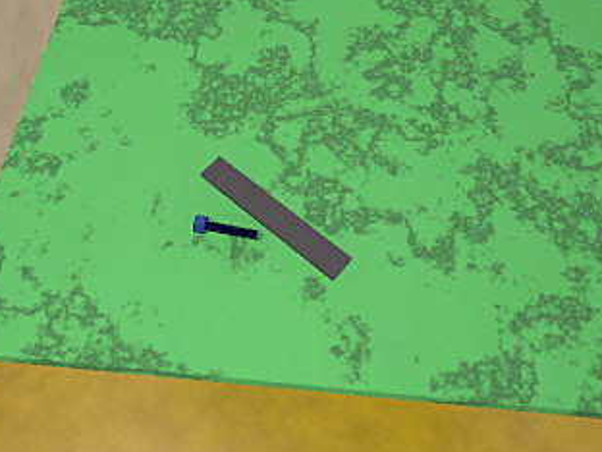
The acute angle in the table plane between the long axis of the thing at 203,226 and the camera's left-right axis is 11 deg.
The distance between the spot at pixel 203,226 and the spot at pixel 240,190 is 6.3 centimetres.
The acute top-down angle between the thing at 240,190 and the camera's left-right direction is 40 deg.
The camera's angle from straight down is 25 deg.
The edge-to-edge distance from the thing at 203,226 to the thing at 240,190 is 1.1 centimetres.
